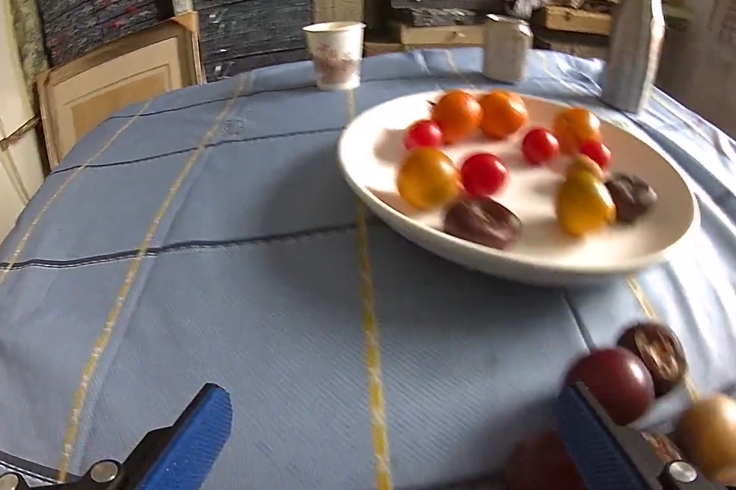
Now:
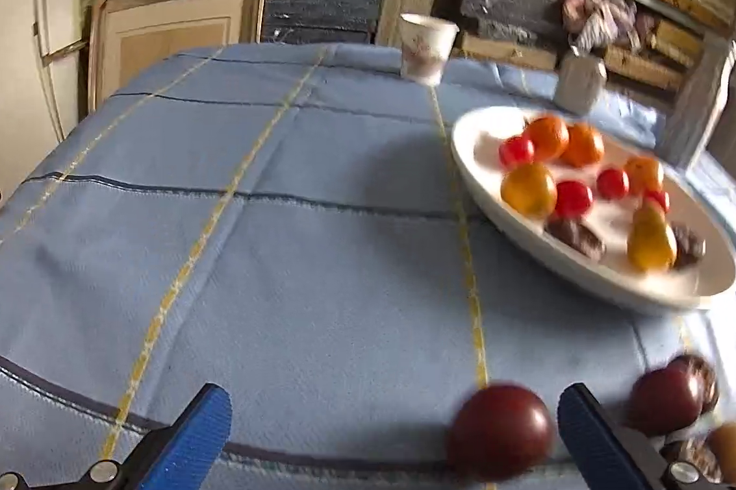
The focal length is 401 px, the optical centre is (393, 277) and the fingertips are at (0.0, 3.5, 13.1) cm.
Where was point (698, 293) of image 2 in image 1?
[647, 248]
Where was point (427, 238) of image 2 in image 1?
[322, 255]
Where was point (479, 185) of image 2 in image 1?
[360, 189]
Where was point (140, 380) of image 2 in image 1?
[72, 443]
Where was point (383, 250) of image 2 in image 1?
[280, 278]
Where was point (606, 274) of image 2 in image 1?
[517, 254]
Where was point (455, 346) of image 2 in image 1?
[348, 368]
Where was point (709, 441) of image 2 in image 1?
[677, 427]
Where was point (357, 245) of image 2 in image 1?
[255, 278]
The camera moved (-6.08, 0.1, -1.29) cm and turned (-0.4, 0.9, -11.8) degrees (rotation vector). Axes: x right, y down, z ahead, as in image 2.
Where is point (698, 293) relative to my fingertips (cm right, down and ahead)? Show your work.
In image 1: (647, 248)
Lens distortion: too large to triangulate
Depth by eye ≈ 22.9 cm
Right of the camera ≈ 22.2 cm
Down from the camera ≈ 1.1 cm
From the fingertips = (right, down, depth) − fingertips = (22.2, 1.1, 22.9) − (0.0, 3.5, 13.1) = (22.2, -2.4, 9.8) cm
Is that point where the fingertips would close? no
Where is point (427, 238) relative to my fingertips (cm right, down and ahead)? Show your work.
In image 1: (322, 255)
Lens distortion: small
Without the rotation = (322, 255) rotated by (0.4, -0.9, 11.8) degrees = (322, 237)
Parallax in x = 322 − 427 = -105 px
Pixels from centre = 322 − 393 = -71 px
Depth = (focal length × move right − pixels from centre × move ahead) ÷ parallax = (401 × (-6.08) − (-71) × (-1.29)) ÷ (-105) = (-2438.08 − 91.59) ÷ (-105) = -2529.67 ÷ (-105) = 24.1 cm
Right of the camera = (x − centre x) × depth ÷ focal length = (427 − 393) × 24.1 ÷ 401 = 2.0 cm
Down from the camera = (y − centre y) × depth ÷ focal length = (238 − 277) × 24.1 ÷ 401 = -2.3 cm
From the fingertips = (right, down, depth) − fingertips = (2.0, -2.3, 24.1) − (0.0, 3.5, 13.1) = (2.0, -5.8, 11.0) cm
Is that point where the fingertips would close? no
